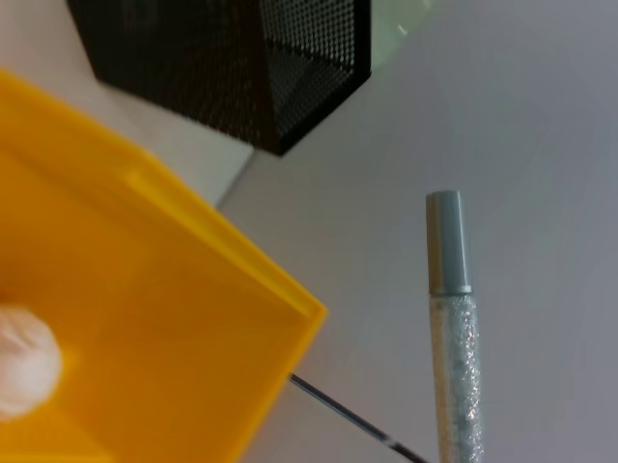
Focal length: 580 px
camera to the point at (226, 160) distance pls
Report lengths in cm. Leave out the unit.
39.0

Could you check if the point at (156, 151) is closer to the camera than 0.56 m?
yes

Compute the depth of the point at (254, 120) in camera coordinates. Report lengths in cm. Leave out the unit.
22.8

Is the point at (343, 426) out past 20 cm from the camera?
yes

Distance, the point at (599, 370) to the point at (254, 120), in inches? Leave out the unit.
8.6

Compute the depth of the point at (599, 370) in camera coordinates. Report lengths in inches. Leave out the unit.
12.0

